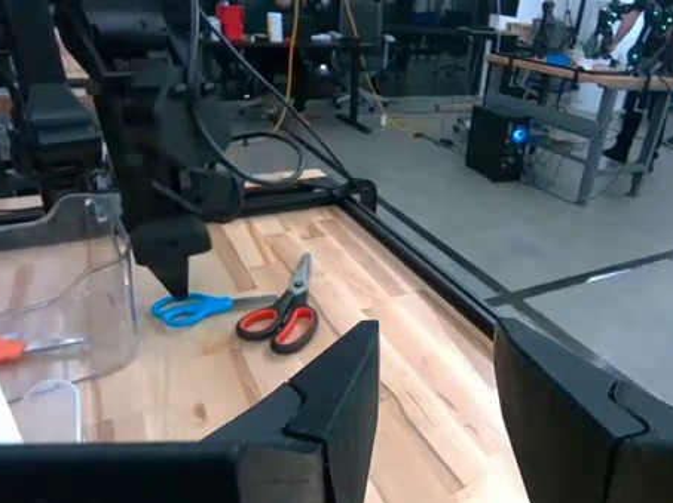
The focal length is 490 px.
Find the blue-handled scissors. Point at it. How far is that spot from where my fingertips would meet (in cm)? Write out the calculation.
Where the fingertips would meet: at (448, 348), depth ≈ 10.9 cm
Blue-handled scissors: at (181, 313), depth ≈ 49.0 cm
Ahead = object depth - fingertip depth = 49.0 - 10.9 = 38.1 cm
Right of the fingertips ≈ -23.3 cm
Down from the fingertips ≈ 3.0 cm
Total distance = √(ahead² + right² + down²) = √(38.1² + (-23.3)² + 3.0²) = 44.8 cm
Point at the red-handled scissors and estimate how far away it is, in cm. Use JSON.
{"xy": [266, 324], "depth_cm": 48.8}
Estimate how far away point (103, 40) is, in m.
0.377
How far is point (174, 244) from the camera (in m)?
0.425
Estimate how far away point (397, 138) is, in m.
4.541
